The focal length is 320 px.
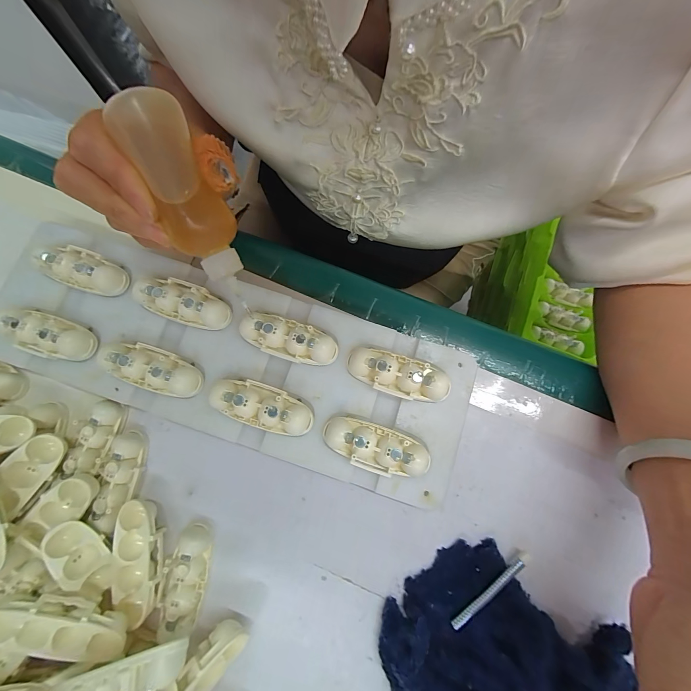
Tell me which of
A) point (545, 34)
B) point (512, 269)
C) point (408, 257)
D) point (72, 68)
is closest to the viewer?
point (545, 34)

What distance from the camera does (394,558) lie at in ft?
0.66

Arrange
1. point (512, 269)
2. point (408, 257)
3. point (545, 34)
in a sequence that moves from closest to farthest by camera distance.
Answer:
point (545, 34)
point (408, 257)
point (512, 269)

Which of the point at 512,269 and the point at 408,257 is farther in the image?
the point at 512,269

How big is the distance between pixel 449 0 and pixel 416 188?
108 millimetres

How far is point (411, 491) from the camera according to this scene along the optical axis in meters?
0.19

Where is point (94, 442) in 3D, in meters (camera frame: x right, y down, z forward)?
(-0.159, 0.062, 0.203)

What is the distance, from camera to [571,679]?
0.18 metres

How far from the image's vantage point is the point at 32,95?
752 mm

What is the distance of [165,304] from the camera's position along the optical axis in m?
0.20

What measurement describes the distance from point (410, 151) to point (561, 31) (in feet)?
0.31

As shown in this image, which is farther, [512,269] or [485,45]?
[512,269]

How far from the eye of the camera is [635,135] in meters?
0.17

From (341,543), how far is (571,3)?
1.008 ft

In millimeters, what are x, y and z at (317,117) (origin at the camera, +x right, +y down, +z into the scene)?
(-19, -159, 223)

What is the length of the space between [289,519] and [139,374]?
0.13m

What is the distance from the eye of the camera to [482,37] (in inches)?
6.47

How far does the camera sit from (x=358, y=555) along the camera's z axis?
0.20 metres

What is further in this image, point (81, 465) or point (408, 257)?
point (408, 257)

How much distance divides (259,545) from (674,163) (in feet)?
1.06

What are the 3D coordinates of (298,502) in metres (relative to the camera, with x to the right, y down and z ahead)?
(-0.031, 0.101, 0.207)

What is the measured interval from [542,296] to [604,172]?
0.602 ft

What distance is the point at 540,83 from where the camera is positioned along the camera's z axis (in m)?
0.18
